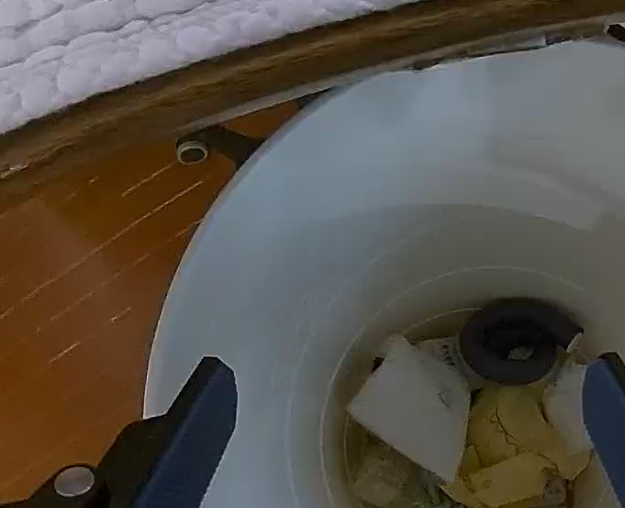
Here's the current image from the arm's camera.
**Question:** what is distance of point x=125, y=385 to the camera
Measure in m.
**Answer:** 0.887 m.

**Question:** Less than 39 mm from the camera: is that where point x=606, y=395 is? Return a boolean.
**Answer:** False

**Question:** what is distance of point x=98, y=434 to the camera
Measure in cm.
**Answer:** 86.2 cm.

